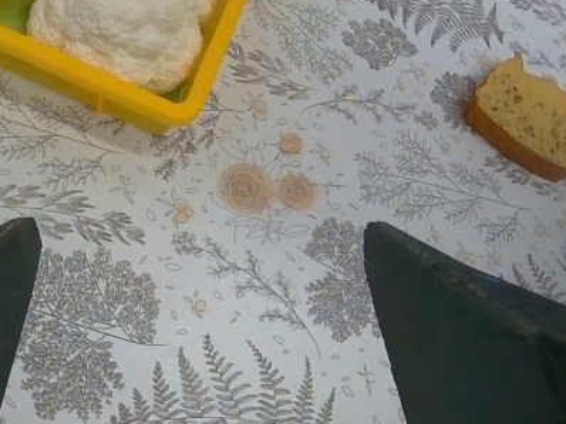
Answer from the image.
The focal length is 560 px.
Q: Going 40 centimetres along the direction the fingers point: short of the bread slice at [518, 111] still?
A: no
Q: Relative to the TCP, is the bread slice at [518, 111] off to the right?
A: yes
